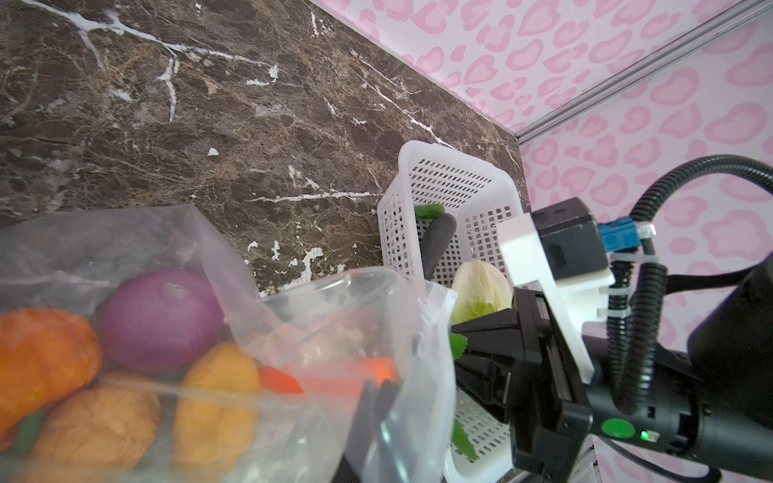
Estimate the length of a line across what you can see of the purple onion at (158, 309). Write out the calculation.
Physical span ≈ 6.7 cm
Edge pixels: (151, 273), (170, 369)
Span in the image = √((170 - 151)² + (369 - 273)²) = 98 px
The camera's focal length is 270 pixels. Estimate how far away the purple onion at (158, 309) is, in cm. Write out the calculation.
Distance = focal length · physical span / span in the image = 270 · 6.7 / 98 = 18.5 cm
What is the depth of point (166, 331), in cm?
18.7
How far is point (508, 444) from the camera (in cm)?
29.8
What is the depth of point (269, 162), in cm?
32.5
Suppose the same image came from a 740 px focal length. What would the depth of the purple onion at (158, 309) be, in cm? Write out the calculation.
Distance = focal length · physical span / span in the image = 740 · 6.7 / 98 = 50.6 cm
